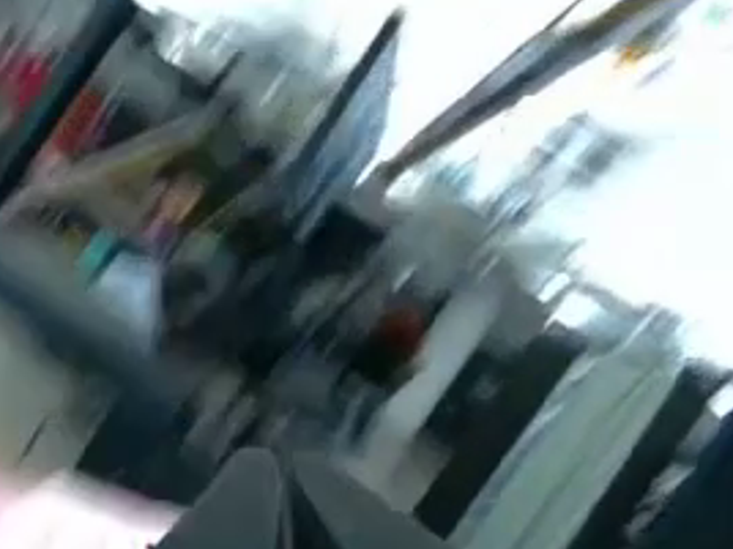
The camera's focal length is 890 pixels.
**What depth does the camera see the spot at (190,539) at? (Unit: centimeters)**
7.7 centimeters from the camera.

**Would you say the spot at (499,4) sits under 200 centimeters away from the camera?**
nope

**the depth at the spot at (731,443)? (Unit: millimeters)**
Roughly 810 millimeters.

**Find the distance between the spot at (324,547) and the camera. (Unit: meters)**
The depth is 0.082 meters.

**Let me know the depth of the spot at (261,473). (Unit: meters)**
Roughly 0.097 meters.

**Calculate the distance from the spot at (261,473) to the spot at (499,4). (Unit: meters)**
Straight line: 3.984 meters.

